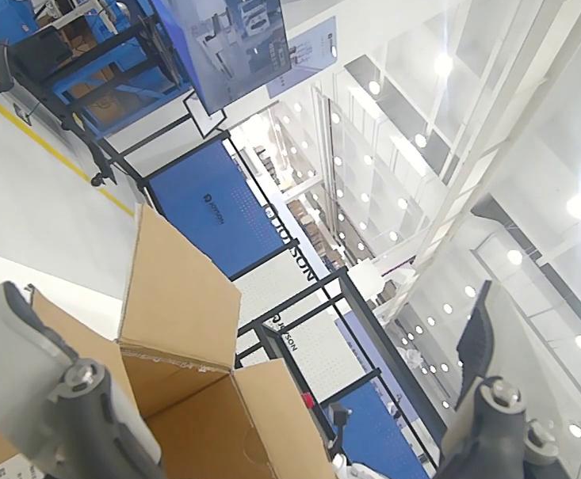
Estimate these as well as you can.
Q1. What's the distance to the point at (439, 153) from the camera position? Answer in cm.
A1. 573.7 cm

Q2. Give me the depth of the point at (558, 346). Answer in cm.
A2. 537.8 cm

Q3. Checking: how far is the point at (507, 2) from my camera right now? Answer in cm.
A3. 409.4 cm

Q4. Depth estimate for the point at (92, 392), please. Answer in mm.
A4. 76 mm

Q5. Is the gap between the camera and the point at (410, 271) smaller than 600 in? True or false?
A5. true

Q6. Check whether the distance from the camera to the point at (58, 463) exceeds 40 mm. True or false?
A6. true

